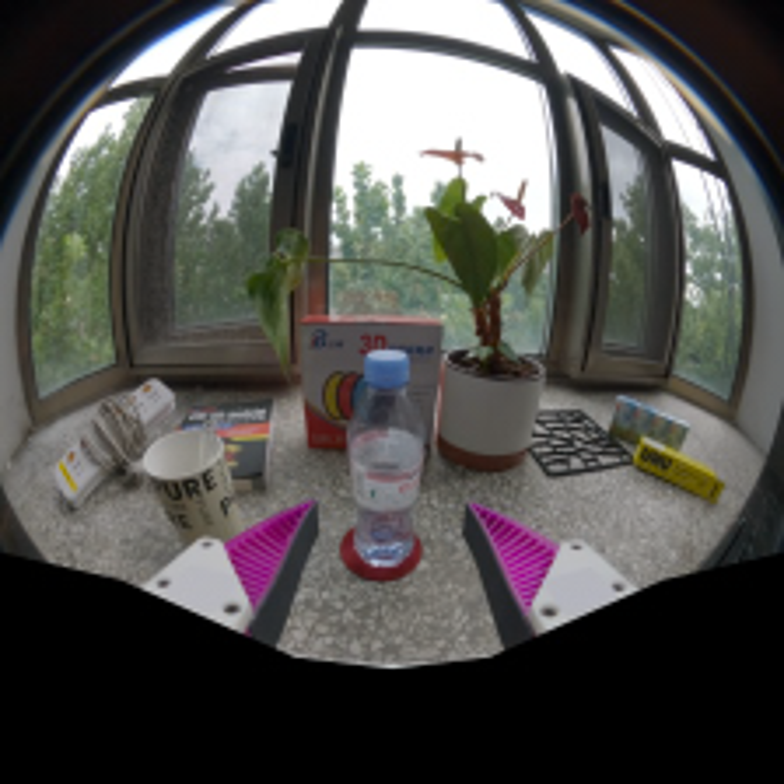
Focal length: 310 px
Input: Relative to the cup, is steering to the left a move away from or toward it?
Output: toward
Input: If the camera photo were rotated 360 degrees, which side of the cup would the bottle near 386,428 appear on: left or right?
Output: right
